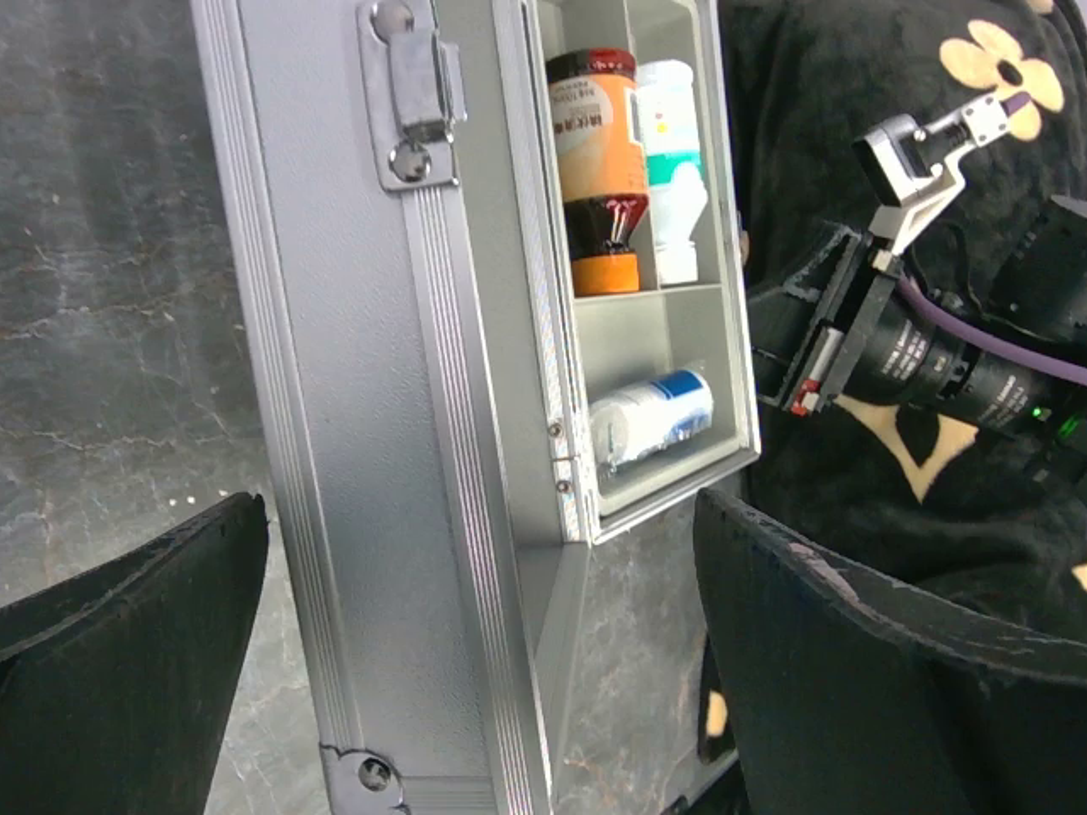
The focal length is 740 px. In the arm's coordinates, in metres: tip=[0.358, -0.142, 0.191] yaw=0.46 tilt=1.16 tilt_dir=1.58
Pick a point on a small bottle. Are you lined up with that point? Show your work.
Small bottle: pixel (666, 77)
Spot straight below the gripper: (136, 490)
Error right in the image ~ 0.180 m
Error up in the image ~ 0.186 m
Image right, in the arm's axes = (cos(yaw), sin(yaw)) = (cos(0.46), sin(0.46)) = (0.896, 0.444)
Image up, in the arm's axes = (-sin(yaw), cos(yaw)) = (-0.444, 0.896)
Move = error right * image right + error up * image up = 0.180 * (0.896, 0.444) + 0.186 * (-0.444, 0.896) = (0.079, 0.247) m
Goal = tip + move = (0.358, -0.142) + (0.079, 0.247) = (0.437, 0.105) m
Distance to move = sqrt(0.079**2 + 0.247**2) = 0.259 m
Lined up (within 0.02 m)? 0.259 >= 0.02, so no
